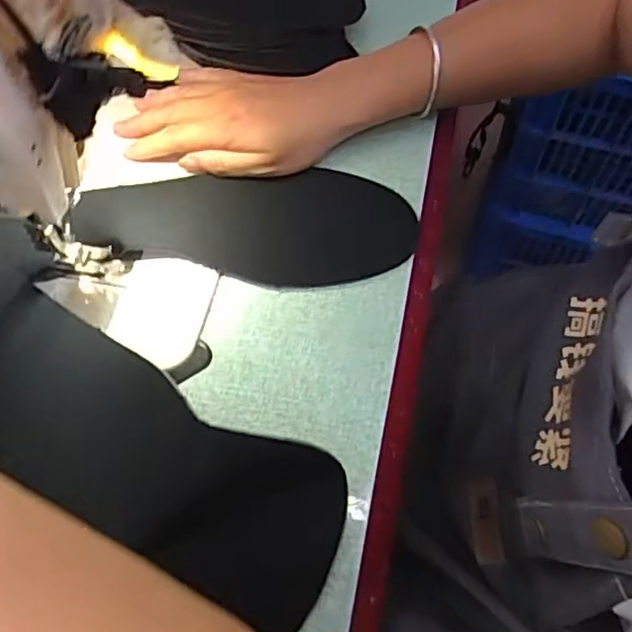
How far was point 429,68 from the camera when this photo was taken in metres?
0.41

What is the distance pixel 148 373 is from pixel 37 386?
0.240 ft

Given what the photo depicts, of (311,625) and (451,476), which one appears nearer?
(311,625)

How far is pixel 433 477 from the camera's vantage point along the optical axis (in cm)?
48.0

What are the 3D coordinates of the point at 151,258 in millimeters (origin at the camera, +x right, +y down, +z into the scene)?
(-105, -36, 398)

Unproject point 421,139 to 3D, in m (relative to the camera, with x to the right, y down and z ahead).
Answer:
(0.074, -0.124, 0.439)

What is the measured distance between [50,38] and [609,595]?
1.130 feet

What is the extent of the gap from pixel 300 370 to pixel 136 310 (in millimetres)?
108

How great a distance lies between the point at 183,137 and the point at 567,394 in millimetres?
302

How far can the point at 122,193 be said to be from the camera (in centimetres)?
42.2

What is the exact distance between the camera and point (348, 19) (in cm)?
46.8

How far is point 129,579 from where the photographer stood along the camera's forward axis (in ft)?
0.77

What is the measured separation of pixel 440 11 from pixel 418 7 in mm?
21

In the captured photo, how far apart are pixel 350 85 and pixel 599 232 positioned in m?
0.65

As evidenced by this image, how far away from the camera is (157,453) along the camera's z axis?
1.033ft

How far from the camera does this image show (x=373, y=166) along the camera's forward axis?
0.43 meters

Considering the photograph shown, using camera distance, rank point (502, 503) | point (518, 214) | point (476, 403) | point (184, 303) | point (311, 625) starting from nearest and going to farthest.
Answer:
point (311, 625)
point (184, 303)
point (502, 503)
point (476, 403)
point (518, 214)

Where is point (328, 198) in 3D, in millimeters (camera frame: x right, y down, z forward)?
(9, -79, 422)

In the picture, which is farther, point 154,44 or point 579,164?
point 579,164

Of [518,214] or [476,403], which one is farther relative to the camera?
[518,214]

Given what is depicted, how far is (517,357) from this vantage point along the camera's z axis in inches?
19.97

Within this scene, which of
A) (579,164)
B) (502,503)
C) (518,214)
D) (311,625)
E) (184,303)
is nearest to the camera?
(311,625)

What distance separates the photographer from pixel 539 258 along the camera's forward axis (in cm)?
101.8
